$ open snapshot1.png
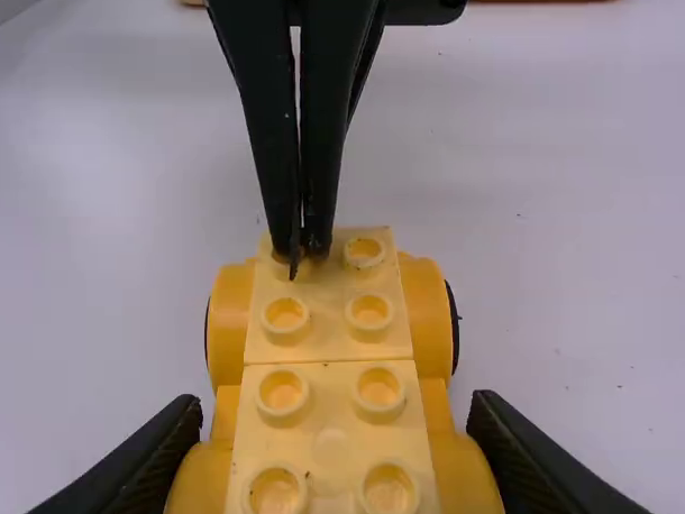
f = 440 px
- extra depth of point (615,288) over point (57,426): 2.9 cm
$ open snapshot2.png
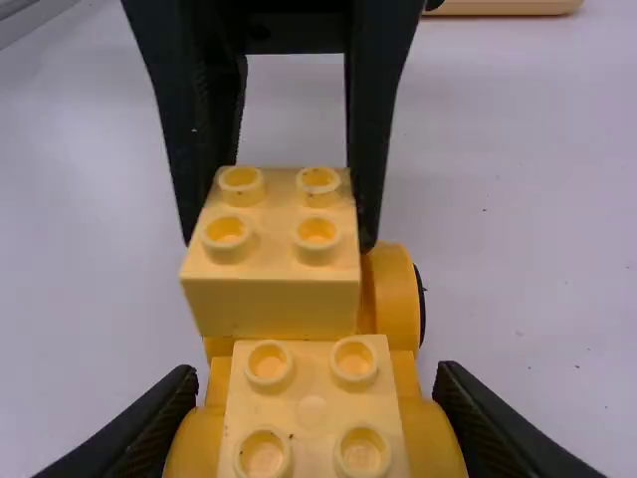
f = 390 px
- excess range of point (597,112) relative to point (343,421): 14.9 cm
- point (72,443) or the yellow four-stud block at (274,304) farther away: Point (72,443)
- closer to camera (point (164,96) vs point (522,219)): Point (164,96)
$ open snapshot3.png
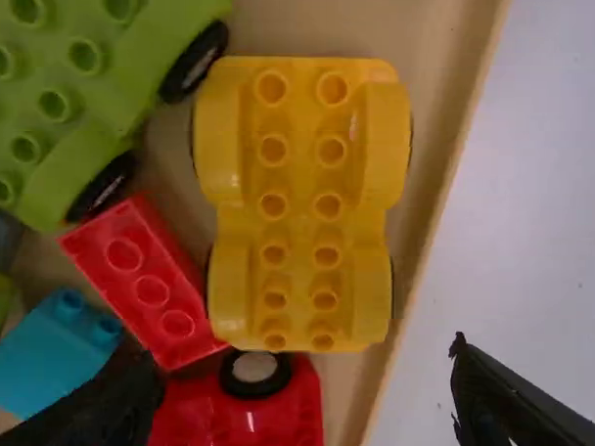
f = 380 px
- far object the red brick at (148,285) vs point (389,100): The red brick at (148,285)
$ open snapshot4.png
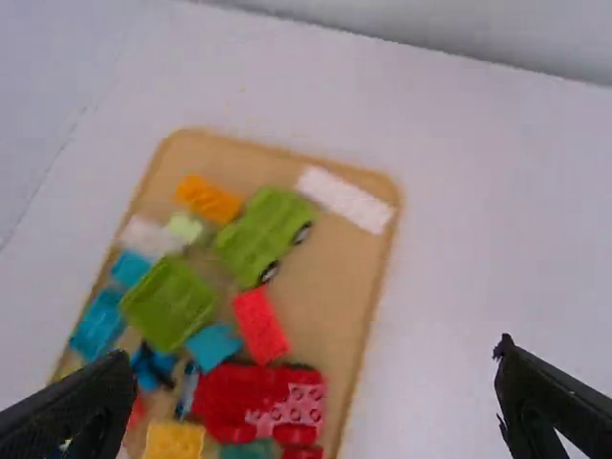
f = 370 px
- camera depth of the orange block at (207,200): 36.4 cm
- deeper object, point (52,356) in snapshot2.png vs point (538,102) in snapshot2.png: Point (538,102) in snapshot2.png
